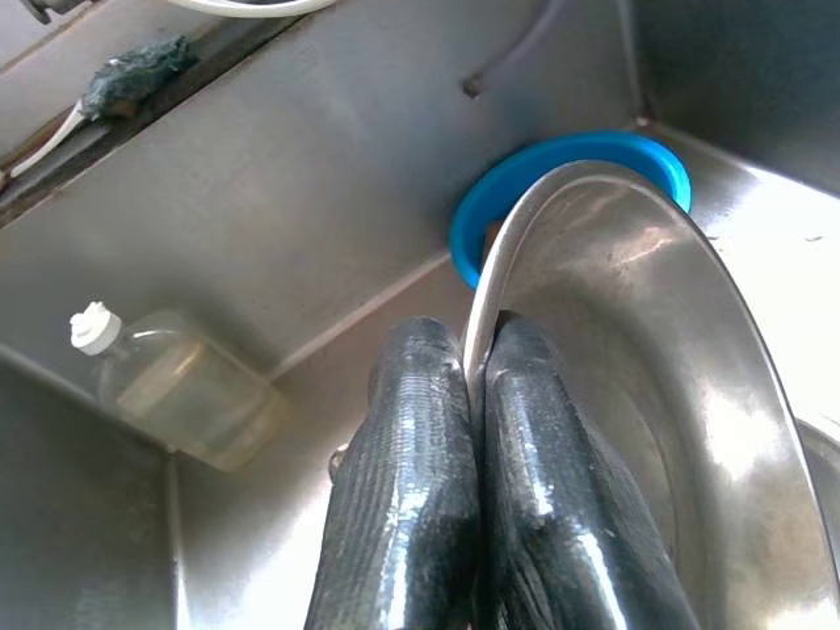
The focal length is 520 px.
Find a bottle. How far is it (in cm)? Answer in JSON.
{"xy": [171, 381], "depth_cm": 34.7}
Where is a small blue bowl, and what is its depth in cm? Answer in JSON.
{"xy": [508, 180], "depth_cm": 41.3}
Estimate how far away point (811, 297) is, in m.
0.305
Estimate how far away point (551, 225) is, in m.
0.146
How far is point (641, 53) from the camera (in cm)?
40.3
